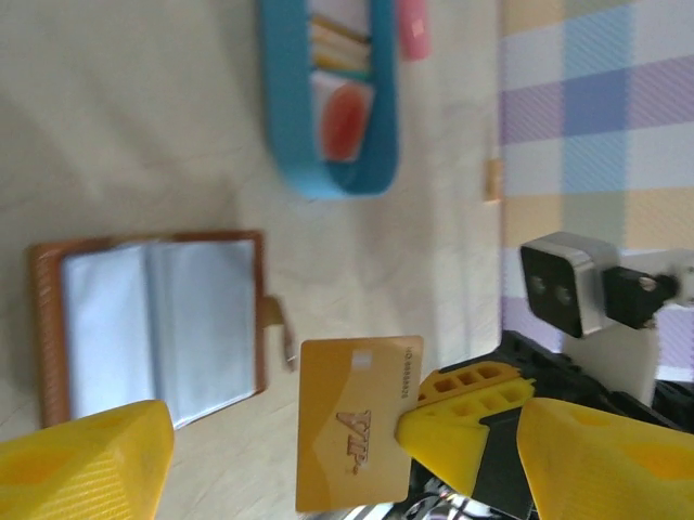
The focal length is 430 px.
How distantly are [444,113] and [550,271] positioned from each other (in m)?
0.34

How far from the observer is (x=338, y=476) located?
190 mm

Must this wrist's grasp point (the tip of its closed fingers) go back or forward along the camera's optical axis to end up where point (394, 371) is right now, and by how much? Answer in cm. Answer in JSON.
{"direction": "forward", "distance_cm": 9.1}

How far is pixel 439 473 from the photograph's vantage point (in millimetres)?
182

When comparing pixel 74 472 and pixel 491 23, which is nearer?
pixel 74 472

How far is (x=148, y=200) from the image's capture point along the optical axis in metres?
0.21

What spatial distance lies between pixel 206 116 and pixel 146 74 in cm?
3.7

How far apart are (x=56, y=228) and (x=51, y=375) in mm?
62

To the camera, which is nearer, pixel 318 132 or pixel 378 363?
pixel 378 363

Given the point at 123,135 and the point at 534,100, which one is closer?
the point at 123,135

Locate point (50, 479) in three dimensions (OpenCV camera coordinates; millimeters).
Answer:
(-42, 31, 60)

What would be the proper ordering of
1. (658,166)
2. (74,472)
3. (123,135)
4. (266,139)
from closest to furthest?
(74,472)
(123,135)
(266,139)
(658,166)

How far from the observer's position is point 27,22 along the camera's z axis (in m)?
0.17

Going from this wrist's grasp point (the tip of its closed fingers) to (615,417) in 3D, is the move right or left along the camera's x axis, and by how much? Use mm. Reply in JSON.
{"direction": "right", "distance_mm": 50}

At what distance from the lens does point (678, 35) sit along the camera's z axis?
1.889 feet

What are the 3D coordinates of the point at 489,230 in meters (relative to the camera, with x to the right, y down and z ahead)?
(0.221, -0.046, 0.631)

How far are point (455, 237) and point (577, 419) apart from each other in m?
0.47

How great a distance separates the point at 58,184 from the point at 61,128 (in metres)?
0.02

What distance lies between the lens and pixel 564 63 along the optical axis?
25.89 inches

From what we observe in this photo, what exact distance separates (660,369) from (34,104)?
0.80m

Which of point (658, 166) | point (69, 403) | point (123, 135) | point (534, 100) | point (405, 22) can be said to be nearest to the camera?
point (69, 403)

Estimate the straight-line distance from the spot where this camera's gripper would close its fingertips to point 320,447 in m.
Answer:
0.10

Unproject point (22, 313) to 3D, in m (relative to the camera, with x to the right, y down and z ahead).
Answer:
(-0.130, 0.021, 0.172)

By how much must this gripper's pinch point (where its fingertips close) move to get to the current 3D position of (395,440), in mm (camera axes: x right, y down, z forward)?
(24, 46, 100)

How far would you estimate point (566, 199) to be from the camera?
68.0 cm

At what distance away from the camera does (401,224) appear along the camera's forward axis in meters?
0.42

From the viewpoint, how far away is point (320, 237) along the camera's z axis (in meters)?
0.32
